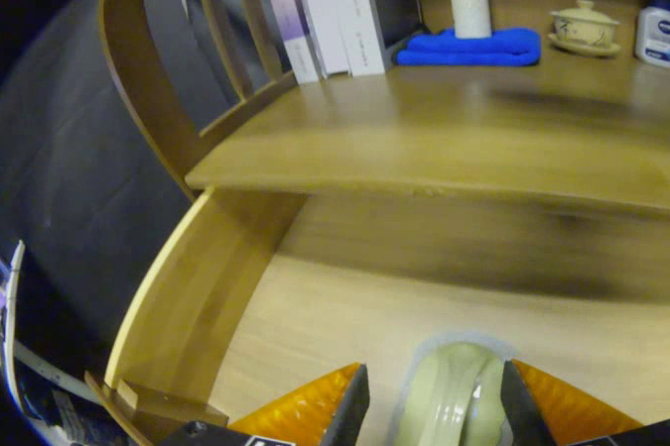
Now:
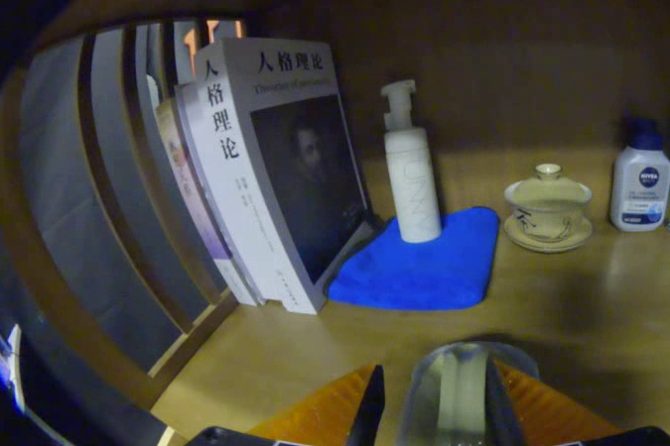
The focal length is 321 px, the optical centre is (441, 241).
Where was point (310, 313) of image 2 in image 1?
[378, 73]
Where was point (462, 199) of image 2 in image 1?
[507, 21]
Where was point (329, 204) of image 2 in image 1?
[400, 5]
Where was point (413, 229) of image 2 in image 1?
[469, 28]
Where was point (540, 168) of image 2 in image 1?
[579, 1]
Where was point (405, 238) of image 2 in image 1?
[460, 35]
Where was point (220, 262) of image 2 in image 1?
[293, 42]
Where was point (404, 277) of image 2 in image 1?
[470, 45]
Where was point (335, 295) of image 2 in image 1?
[403, 59]
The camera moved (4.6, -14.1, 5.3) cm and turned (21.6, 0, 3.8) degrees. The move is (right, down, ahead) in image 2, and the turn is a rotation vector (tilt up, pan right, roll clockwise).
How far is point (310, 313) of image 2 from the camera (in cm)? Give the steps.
In image 1: (378, 73)
Lens distortion: too large to triangulate
Estimated depth ≈ 25.4 cm
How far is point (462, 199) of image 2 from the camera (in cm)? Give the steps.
In image 1: (507, 21)
Lens distortion: too large to triangulate
Estimated depth ≈ 35.6 cm
